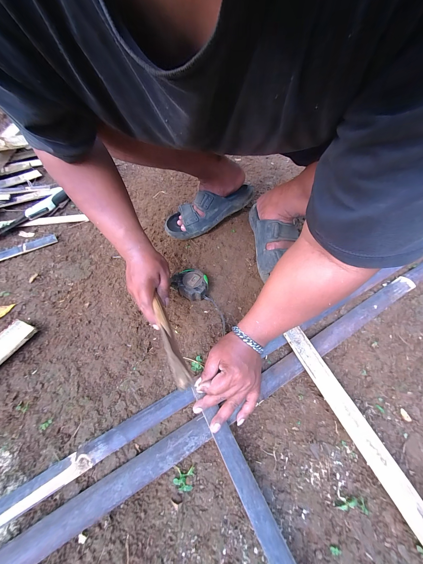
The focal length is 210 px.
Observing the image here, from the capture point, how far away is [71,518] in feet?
0.913

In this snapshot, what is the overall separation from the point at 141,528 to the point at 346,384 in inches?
15.27

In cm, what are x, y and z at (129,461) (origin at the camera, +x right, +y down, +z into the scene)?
(-12.4, 27.1, 31.9)

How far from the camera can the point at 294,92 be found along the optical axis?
142 millimetres

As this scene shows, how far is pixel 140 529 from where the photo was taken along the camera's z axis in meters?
0.286

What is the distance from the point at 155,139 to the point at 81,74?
3.62 inches

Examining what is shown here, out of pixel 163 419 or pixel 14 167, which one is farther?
pixel 14 167

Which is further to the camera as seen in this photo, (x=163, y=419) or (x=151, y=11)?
(x=163, y=419)

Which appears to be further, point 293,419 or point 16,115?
point 293,419

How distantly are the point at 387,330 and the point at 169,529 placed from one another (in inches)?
20.01

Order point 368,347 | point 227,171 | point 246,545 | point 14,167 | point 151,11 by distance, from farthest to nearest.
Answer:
1. point 14,167
2. point 227,171
3. point 368,347
4. point 246,545
5. point 151,11

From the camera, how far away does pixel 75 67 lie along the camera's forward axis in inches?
7.02

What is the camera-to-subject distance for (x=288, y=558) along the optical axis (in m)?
0.248

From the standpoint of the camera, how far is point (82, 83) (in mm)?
192

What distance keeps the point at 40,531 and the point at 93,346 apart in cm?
24.5

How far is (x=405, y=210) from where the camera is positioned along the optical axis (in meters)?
0.149

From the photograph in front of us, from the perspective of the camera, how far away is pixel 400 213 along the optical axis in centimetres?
15.1

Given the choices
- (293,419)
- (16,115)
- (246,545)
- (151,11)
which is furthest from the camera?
(293,419)

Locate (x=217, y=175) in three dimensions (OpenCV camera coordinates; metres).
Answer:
(0.015, -0.275, 0.545)

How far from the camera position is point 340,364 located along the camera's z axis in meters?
0.406

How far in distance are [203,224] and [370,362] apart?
1.580 ft

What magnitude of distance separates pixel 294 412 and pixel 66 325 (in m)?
0.477

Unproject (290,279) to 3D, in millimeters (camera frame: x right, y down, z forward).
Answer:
(99, -3, 264)
